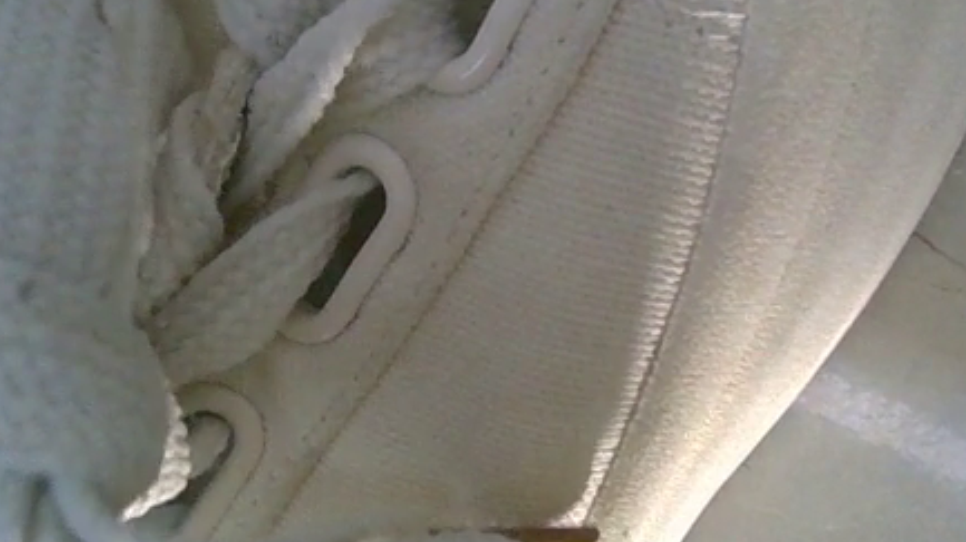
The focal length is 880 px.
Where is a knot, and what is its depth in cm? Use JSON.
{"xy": [54, 391], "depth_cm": 6.9}
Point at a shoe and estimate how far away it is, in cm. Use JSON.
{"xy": [538, 110], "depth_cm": 7.4}
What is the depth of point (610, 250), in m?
0.078
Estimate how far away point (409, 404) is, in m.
0.085
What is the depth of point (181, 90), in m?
0.081
